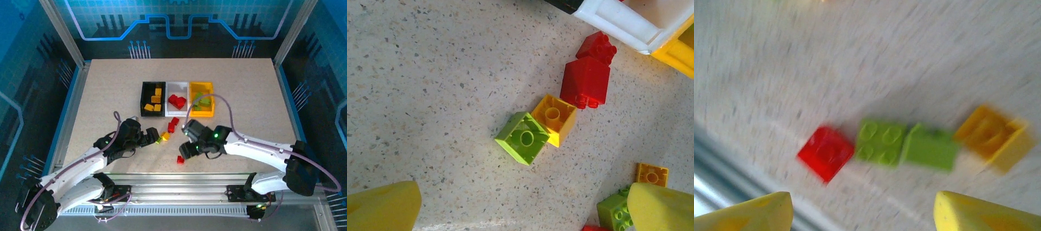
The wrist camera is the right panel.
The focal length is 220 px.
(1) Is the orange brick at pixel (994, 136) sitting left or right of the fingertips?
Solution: right
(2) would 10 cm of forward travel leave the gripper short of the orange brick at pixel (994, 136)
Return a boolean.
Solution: false
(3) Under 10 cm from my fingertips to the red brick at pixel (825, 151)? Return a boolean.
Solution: true
